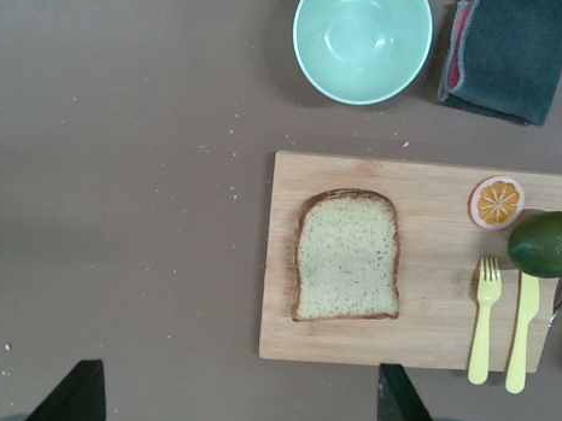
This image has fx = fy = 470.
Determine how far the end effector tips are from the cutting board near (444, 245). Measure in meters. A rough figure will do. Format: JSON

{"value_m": 0.38}

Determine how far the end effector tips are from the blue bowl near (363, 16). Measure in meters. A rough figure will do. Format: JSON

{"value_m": 0.37}

